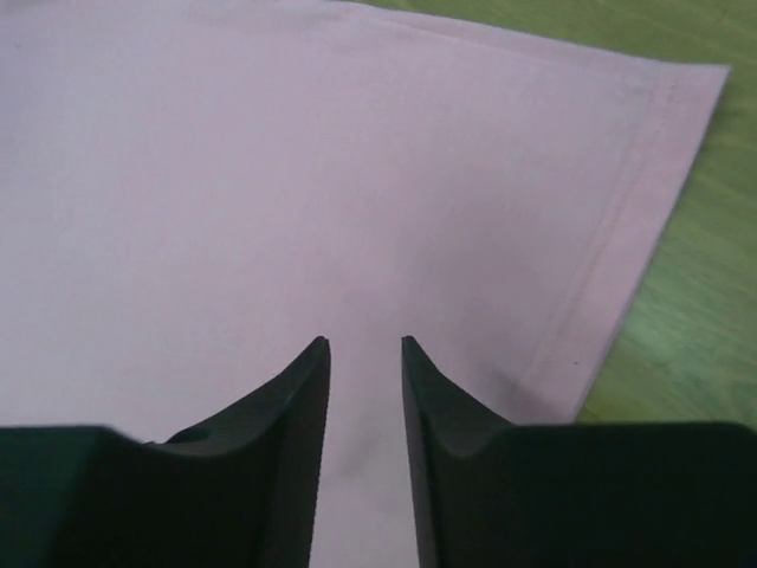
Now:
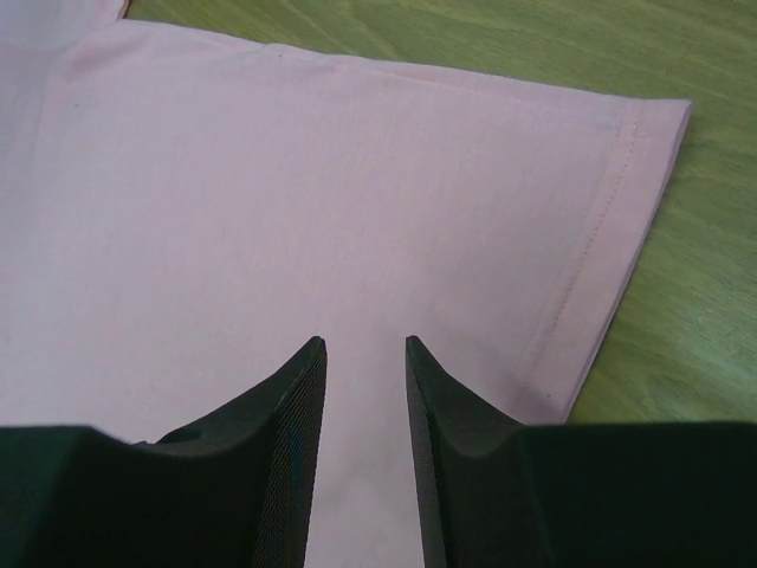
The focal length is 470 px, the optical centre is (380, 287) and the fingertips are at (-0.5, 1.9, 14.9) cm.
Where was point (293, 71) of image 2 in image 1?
[291, 18]
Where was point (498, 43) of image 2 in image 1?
out of view
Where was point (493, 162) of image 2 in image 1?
[518, 125]
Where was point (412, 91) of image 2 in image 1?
[428, 46]
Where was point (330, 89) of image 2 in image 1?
[335, 40]
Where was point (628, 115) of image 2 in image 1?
[664, 79]
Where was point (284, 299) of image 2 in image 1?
[283, 276]
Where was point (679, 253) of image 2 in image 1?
[706, 222]
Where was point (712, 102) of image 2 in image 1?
[746, 69]
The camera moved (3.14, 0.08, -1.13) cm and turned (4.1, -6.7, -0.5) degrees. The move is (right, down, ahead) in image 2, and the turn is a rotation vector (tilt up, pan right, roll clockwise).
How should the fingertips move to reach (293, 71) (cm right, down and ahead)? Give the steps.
Match in image 1: (291, 18)
Lens distortion: small
Corrected for the turn = (291, 18) rotated by (-4.1, 6.7, 0.5) degrees = (351, 64)
Disparity in x = 351 - 293 = 58 px
Pixels from centre = 351 - 380 = -29 px
Depth = (focal length × move right - pixels from centre × move ahead) / disparity = (470 × 3.14 - (-29) × (-1.13)) / 58 = (1475.8 - 32.77) / 58 = 1443.03 / 58 = 24.9 cm
Right of the camera = (x - centre x) × depth / focal length = (293 - 380) × 24.9 / 470 = -4.6 cm
Down from the camera = (y - centre y) × depth / focal length = (71 - 287) × 24.9 / 470 = -11.4 cm
From the fingertips = (right, down, depth) - fingertips = (-4.6, -11.4, 24.9) - (-0.5, 1.9, 14.9) = (-4.1, -13.3, 10.0) cm
Between the fingers? no
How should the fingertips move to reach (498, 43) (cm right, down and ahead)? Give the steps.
Match in image 1: out of view, so can't triangulate
Estimated depth ≈ 20.4 cm
Right of the camera = (x - centre x) × depth / focal length = (498 - 380) × 20.4 / 470 = 5.1 cm
Down from the camera = (y - centre y) × depth / focal length = (43 - 287) × 20.4 / 470 = -10.6 cm
From the fingertips = (right, down, depth) - fingertips = (5.1, -10.6, 20.4) - (-0.5, 1.9, 14.9) = (5.6, -12.5, 5.5) cm
Between the fingers? no
